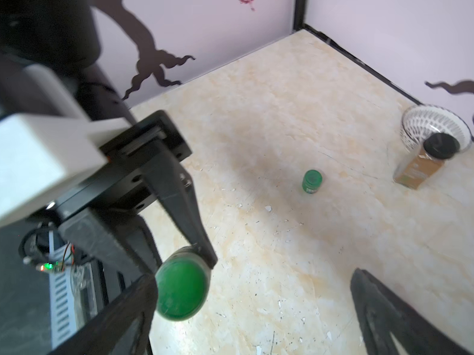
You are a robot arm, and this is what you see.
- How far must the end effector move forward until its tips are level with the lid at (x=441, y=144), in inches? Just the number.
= 9.3
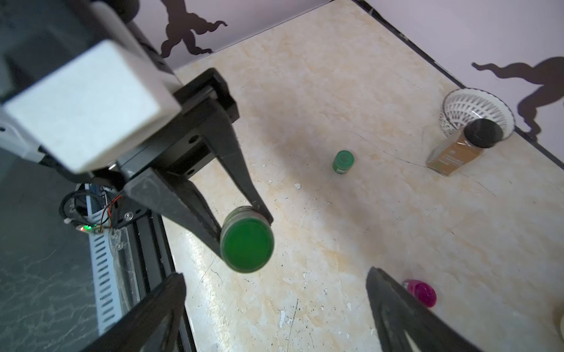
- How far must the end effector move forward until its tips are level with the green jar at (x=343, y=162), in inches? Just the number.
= 10.7
